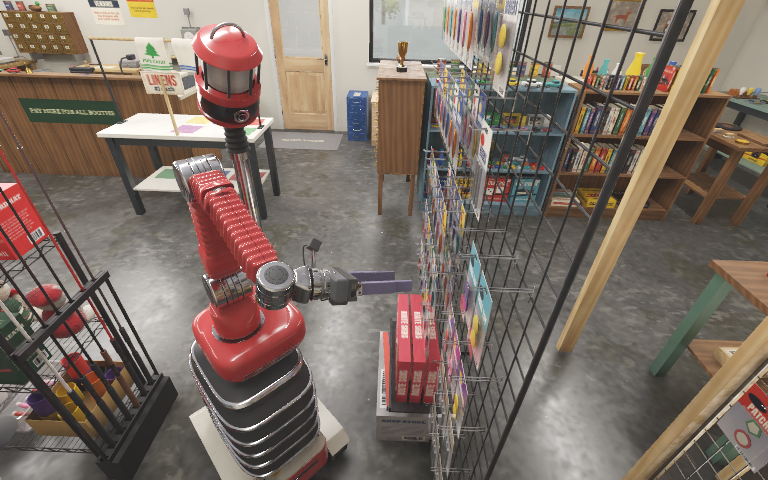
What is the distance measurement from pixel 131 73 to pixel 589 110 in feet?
18.610

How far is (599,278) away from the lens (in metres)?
1.916

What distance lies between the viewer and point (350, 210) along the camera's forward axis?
363.7 centimetres

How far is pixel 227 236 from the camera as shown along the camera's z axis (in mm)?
765

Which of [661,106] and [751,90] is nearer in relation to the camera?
[661,106]

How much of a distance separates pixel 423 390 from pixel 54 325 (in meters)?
1.341

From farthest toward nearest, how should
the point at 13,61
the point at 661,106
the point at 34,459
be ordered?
the point at 13,61, the point at 661,106, the point at 34,459

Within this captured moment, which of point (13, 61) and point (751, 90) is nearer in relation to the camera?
point (751, 90)

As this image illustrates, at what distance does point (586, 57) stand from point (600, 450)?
16.820 feet

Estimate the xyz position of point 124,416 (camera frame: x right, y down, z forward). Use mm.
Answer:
(-1209, 822, 1682)

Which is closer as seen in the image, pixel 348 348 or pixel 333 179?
pixel 348 348

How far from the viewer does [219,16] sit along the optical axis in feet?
15.922

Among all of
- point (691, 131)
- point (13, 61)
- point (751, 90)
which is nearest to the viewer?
point (691, 131)

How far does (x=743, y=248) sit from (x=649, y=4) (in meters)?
3.408

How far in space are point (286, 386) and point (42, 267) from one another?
2.733 m

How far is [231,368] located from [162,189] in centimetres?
277.7

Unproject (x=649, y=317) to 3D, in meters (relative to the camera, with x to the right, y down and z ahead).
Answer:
(1.853, 0.541, 2.521)

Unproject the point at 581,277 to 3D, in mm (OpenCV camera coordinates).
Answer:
(1565, 297, 2862)

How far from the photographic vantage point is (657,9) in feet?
15.348

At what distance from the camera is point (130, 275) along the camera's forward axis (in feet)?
8.978

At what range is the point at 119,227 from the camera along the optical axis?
327.1 centimetres

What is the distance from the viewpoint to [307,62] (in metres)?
5.145

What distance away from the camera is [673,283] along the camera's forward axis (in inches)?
111.50
